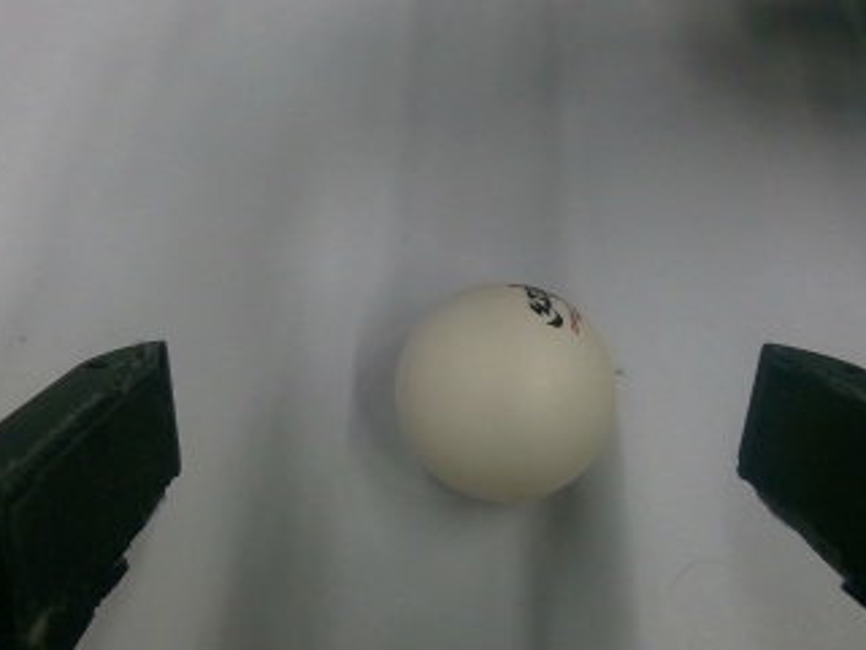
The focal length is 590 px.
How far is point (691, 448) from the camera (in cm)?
13.0
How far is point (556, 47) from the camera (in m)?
0.175
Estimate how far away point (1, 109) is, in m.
0.160
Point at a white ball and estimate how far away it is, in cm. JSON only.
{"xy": [504, 391], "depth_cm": 9.5}
